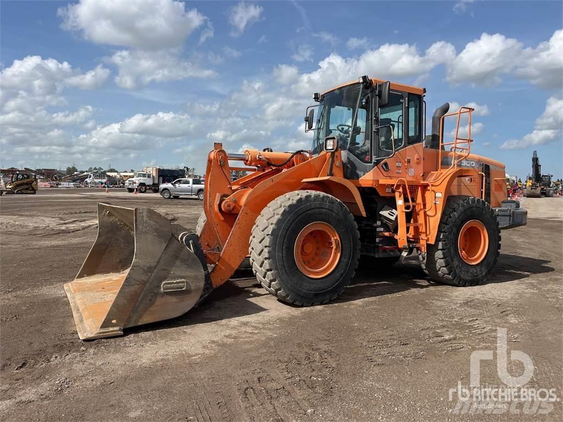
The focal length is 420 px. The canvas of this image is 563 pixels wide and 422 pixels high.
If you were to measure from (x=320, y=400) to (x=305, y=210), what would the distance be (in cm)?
257

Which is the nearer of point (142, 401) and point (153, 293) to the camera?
point (142, 401)

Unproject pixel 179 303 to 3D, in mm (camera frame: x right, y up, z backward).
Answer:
(-1091, -985, -4457)

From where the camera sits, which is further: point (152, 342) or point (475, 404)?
point (152, 342)

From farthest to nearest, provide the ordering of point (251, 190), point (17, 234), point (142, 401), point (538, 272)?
point (17, 234) > point (538, 272) > point (251, 190) > point (142, 401)

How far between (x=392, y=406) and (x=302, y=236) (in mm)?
2558

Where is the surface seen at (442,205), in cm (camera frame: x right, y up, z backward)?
(246, 8, -635)

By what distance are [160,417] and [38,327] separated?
7.70ft

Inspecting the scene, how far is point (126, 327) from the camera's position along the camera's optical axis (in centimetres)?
417

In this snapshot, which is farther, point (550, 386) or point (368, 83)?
point (368, 83)

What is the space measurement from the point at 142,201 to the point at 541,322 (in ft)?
83.1

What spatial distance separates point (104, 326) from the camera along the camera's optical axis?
408 cm

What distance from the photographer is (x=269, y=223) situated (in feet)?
16.5

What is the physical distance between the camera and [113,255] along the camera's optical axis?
6.13 m

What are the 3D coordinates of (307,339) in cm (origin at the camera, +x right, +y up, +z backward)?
(26, -129, -416)

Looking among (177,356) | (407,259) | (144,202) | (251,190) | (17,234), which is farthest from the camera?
(144,202)

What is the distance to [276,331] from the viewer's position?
4.38 metres

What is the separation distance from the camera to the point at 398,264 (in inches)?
333

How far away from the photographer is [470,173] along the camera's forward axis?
710 centimetres

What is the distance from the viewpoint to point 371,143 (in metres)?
6.29

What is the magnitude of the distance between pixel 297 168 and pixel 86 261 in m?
3.32

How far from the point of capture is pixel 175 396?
3.04m

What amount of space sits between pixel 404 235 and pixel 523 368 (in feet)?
9.00
